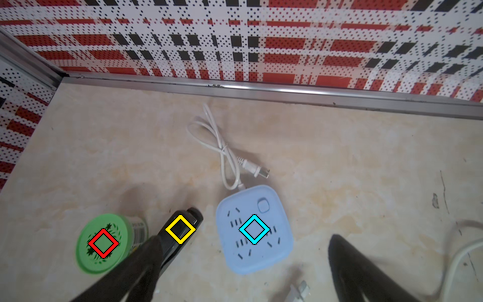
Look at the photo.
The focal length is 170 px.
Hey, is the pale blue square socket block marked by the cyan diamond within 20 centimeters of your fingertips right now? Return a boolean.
true
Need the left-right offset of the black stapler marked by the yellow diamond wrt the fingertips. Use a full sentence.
In the left-right direction, the black stapler marked by the yellow diamond is displaced from the claw by 8.4 centimeters to the left.
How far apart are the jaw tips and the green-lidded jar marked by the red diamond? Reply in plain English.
Distance from the fingertips to the green-lidded jar marked by the red diamond: 23.3 centimeters.
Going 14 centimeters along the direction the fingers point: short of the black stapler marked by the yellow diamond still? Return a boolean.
false
